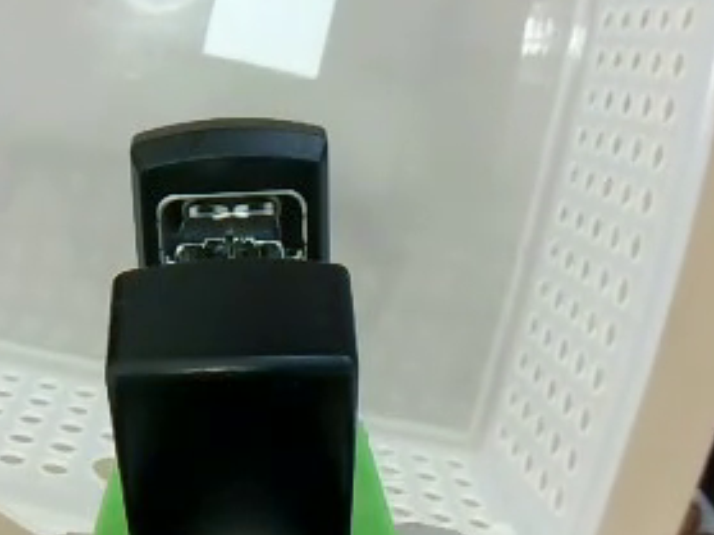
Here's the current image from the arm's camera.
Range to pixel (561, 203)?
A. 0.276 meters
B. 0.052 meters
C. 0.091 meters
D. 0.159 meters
A.
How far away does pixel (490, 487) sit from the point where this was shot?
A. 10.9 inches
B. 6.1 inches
A.
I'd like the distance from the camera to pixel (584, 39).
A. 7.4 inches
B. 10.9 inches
B.
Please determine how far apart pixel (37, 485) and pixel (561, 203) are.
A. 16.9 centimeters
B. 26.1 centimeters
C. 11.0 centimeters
A.
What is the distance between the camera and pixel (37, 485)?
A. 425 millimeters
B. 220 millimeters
B.
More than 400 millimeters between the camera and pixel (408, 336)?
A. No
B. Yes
A.
